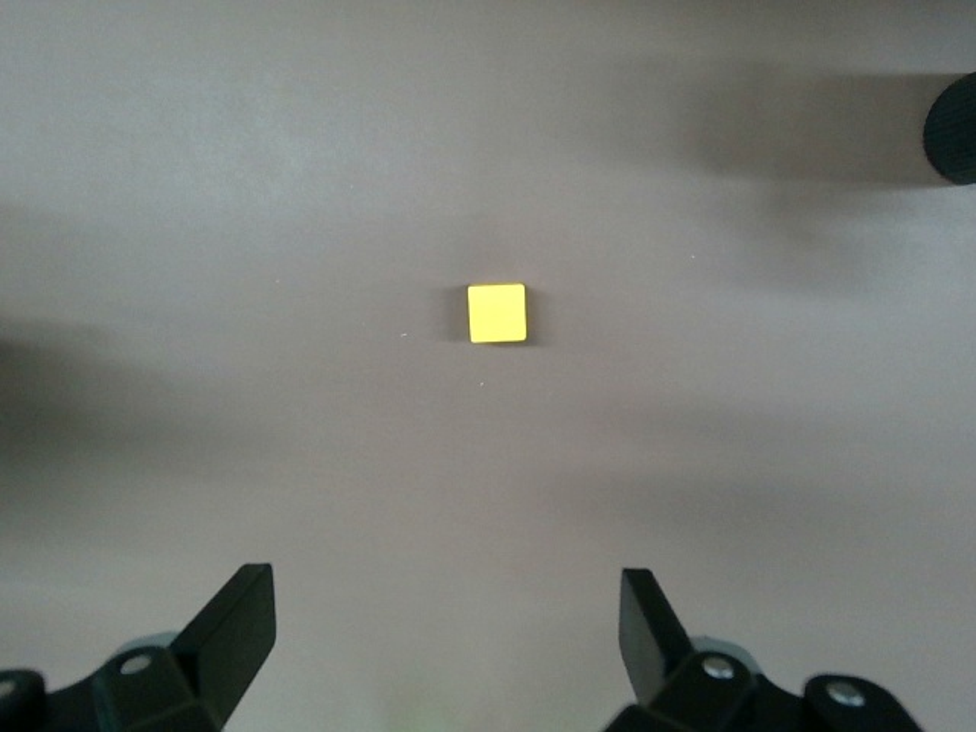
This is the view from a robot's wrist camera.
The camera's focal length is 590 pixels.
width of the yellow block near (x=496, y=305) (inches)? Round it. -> 2 inches
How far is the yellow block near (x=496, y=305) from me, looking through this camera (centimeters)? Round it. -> 51 centimeters
